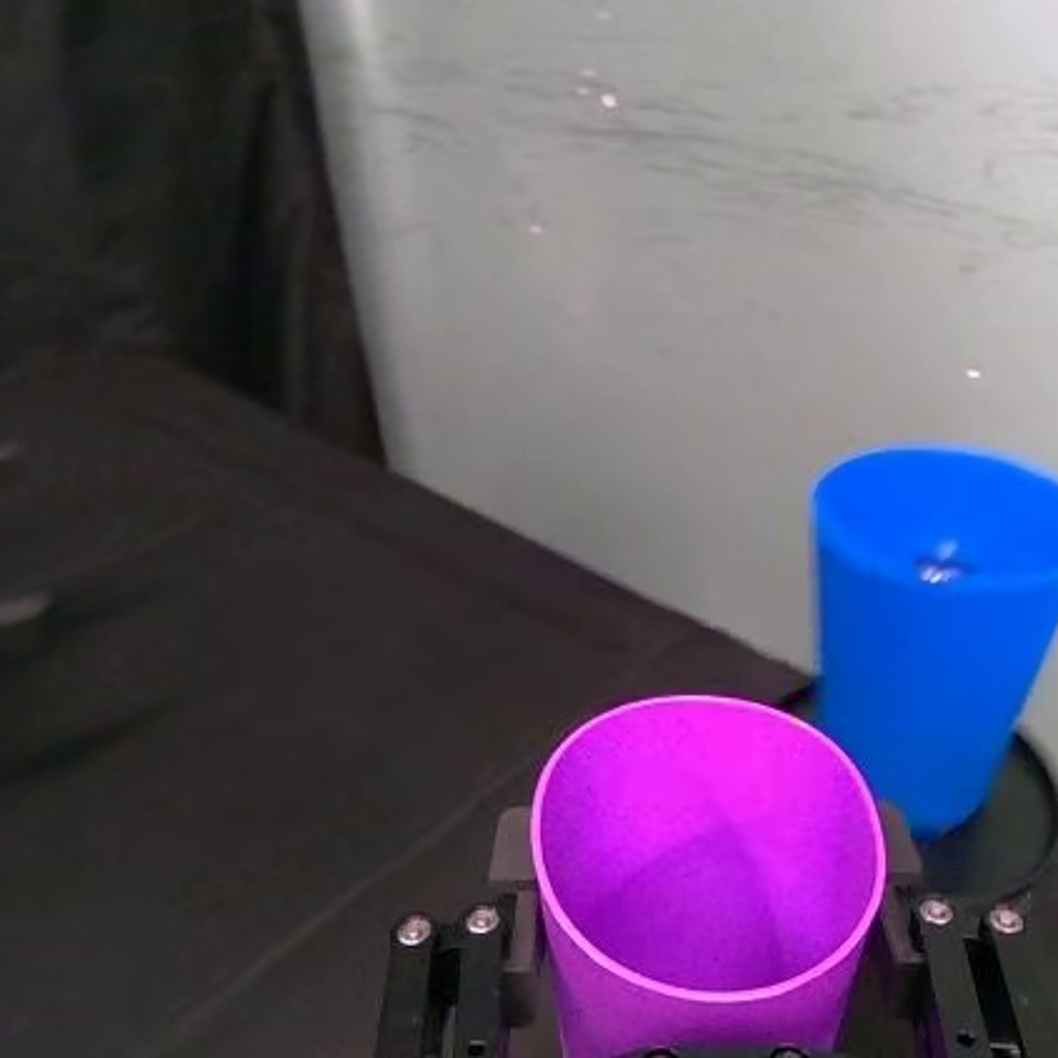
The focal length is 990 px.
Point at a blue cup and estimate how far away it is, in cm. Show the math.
Pixel: (949, 626)
Opposite edges: (813, 583), (1036, 679)
Size in the image = sqrt((1036 - 813)^2 + (679 - 583)^2) = 243 px
Physical size ≈ 5.3 cm
Depth = focal length * physical size / size in the image = 990 * 5.3 / 243 = 21.6 cm
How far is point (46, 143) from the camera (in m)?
0.721
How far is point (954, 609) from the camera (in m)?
0.202
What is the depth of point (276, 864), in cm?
35.2
